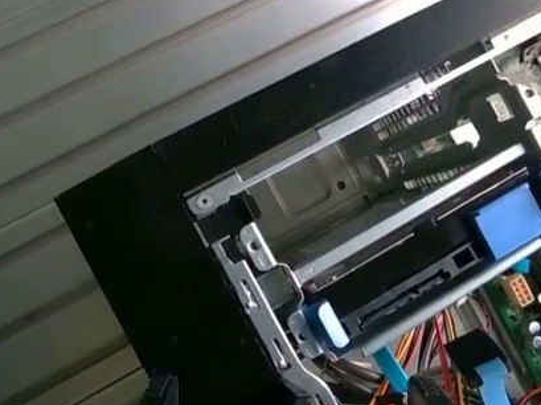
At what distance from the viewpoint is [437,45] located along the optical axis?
18.4 cm

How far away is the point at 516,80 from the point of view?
358 millimetres

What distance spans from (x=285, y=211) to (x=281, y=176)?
0.90 inches

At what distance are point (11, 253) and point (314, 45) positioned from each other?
241 mm

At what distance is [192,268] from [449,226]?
0.329 feet

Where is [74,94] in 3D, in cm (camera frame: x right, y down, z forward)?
(-12.7, -7.0, 33.4)

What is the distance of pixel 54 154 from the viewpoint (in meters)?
0.330

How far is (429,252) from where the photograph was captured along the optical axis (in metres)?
0.200

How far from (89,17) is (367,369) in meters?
0.277

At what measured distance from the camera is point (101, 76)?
33.8 cm

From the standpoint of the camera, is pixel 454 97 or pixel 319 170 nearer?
pixel 454 97

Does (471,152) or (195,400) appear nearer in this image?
(195,400)

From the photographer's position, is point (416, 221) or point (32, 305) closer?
point (416, 221)

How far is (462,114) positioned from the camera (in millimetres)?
242

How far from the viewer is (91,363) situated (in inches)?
12.85

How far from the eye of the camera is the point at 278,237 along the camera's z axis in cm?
34.2

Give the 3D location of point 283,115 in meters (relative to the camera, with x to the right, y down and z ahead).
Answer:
(0.004, -0.029, 0.174)

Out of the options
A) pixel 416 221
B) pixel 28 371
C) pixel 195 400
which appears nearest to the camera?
pixel 195 400

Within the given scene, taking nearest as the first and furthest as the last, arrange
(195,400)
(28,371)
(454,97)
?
1. (195,400)
2. (454,97)
3. (28,371)

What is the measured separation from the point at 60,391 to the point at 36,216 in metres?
0.109

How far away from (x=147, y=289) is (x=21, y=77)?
0.232 metres

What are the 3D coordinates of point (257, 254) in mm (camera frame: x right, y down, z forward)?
(-5, 18, 185)

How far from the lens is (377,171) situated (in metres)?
0.353
